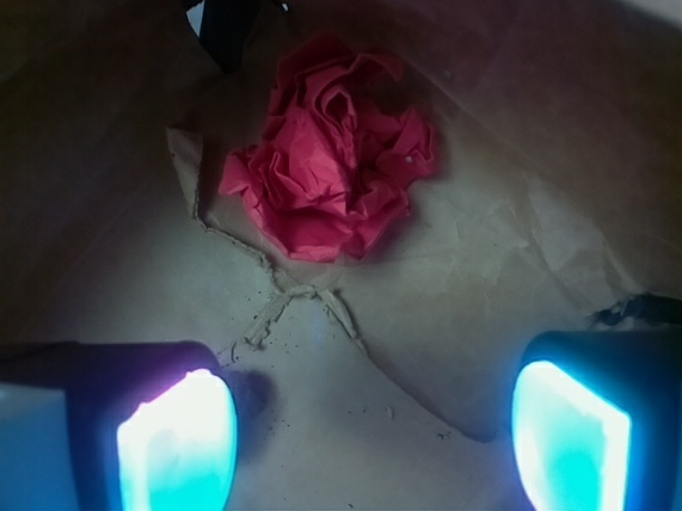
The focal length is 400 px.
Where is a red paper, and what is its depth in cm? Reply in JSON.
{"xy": [335, 164], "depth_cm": 9.5}
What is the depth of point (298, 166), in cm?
10.3
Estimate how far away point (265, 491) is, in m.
0.12
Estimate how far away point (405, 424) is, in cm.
12.5
